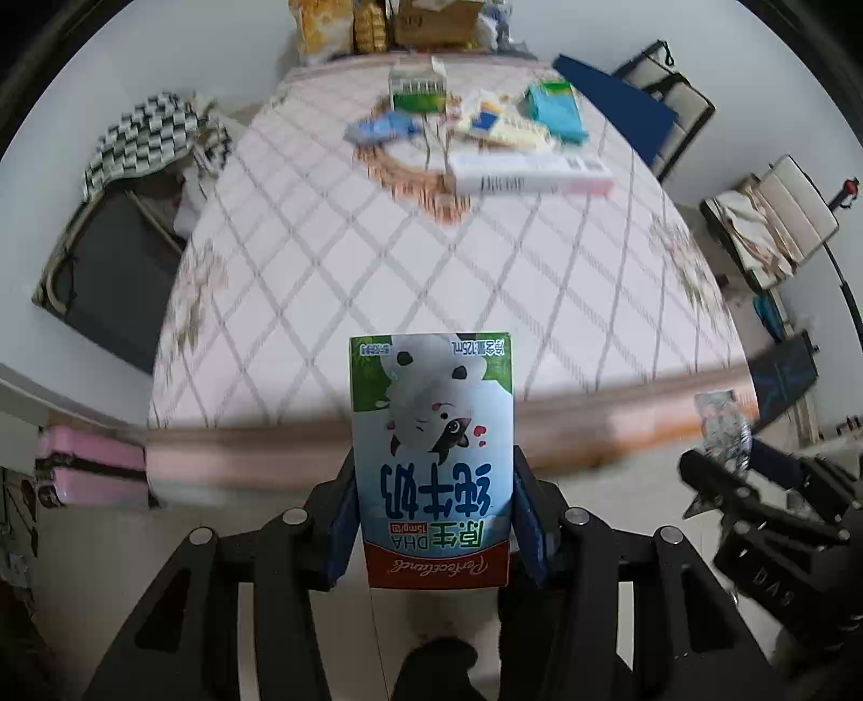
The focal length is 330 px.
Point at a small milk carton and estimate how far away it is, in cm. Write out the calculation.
Position in the image: (432, 459)
Edge pixels: (355, 464), (512, 459)
Apparent size = sqrt((512 - 355)**2 + (464 - 459)**2) = 157 px
Physical size ~ 4.6 cm
Depth = focal length * physical size / apparent size = 330 * 4.6 / 157 = 9.7 cm
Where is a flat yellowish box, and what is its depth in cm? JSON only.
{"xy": [504, 126], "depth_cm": 38.0}
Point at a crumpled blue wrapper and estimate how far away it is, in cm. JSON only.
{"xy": [379, 129], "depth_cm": 36.2}
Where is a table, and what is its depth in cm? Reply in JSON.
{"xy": [377, 280], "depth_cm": 29.0}
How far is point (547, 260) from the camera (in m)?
0.301
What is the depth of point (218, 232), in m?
0.317
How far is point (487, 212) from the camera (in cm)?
32.2
